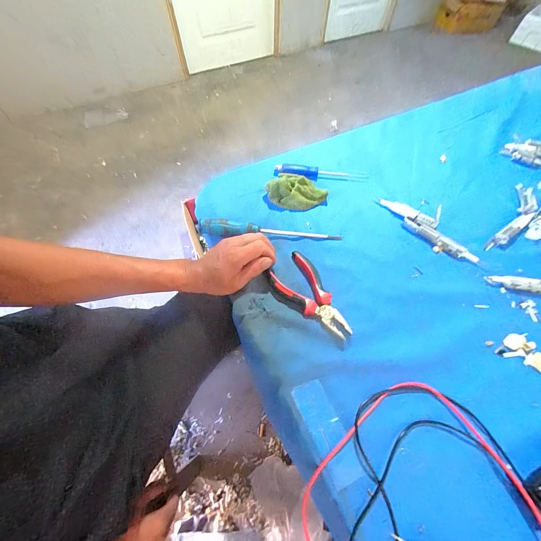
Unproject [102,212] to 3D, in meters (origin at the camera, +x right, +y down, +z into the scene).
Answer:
(-0.887, -0.304, 1.320)

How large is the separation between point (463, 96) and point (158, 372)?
97.2 cm

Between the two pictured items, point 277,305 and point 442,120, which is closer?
point 277,305

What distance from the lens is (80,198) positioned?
1.333m

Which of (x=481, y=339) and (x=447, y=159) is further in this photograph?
(x=447, y=159)

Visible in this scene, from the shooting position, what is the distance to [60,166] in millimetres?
1405

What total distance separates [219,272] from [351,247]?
0.234m

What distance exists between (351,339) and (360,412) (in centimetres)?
9.2

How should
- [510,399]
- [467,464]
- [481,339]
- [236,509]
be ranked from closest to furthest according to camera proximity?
[467,464] < [510,399] < [481,339] < [236,509]

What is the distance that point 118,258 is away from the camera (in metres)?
0.349

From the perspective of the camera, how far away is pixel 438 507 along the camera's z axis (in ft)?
0.907

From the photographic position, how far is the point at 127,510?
13.20 inches

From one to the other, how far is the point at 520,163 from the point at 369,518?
2.359 ft

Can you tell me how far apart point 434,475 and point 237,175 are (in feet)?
1.821

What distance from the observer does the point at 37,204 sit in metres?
1.337

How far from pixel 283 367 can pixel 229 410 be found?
2.139 ft

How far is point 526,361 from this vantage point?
0.352 metres

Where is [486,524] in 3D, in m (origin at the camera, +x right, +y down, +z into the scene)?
(0.232, 0.274, 0.269)

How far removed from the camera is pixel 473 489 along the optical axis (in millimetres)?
285

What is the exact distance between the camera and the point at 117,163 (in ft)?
4.613

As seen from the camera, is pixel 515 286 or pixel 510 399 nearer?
pixel 510 399

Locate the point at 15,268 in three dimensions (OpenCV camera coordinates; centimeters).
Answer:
(-28.7, -0.2, 28.1)

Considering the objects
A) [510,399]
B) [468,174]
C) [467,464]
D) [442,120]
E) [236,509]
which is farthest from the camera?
[236,509]
